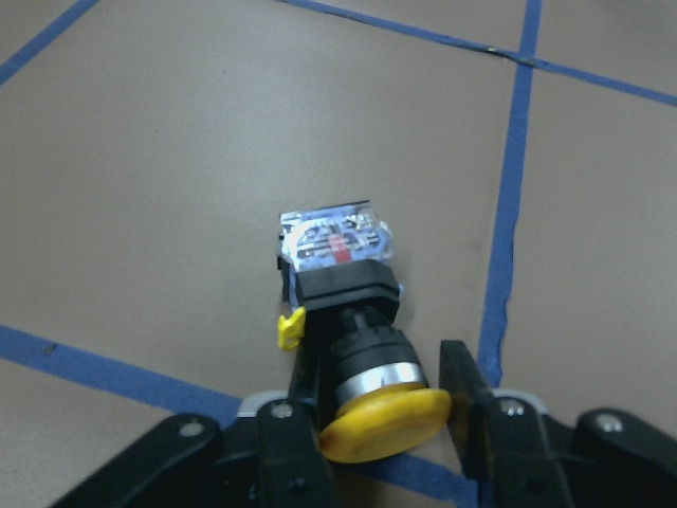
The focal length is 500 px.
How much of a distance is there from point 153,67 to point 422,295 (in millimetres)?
177

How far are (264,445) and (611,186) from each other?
20.7 centimetres

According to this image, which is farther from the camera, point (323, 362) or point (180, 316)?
point (180, 316)

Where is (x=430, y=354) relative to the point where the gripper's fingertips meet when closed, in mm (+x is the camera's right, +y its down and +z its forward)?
(17, -3, 12)

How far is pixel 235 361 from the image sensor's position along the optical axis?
0.161 m

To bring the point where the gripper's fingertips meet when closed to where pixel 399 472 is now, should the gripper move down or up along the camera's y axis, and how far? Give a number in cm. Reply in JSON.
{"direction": "down", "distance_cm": 2.7}

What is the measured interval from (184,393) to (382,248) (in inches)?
3.02

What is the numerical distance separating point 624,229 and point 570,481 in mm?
153

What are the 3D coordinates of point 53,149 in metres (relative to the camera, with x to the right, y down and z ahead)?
(-0.123, -0.043, 0.207)

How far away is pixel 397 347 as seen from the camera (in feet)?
0.449

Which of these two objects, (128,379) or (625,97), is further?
(625,97)

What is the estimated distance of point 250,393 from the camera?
6.13 inches

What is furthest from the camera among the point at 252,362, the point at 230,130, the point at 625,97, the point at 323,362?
the point at 625,97

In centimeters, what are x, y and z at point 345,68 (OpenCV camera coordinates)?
(-0.1, -9.8, 26.5)

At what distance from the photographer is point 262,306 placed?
174 mm

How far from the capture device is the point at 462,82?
0.884ft

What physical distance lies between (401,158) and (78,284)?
0.142 m

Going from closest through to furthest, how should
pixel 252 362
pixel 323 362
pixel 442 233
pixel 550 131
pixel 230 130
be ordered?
pixel 323 362 → pixel 252 362 → pixel 442 233 → pixel 230 130 → pixel 550 131

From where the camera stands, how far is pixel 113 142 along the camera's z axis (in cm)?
21.4

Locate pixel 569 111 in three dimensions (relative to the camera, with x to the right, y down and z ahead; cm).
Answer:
(11.9, -7.5, 26.5)

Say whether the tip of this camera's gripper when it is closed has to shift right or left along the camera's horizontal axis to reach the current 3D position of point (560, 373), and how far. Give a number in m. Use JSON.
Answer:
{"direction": "right", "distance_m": 0.063}

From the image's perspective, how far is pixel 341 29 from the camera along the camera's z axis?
288 mm

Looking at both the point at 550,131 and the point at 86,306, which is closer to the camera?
the point at 86,306

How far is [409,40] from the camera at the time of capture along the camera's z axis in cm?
28.9

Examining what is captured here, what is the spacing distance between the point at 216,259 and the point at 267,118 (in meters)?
0.084

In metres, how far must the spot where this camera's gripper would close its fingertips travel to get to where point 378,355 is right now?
0.028

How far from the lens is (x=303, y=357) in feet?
0.472
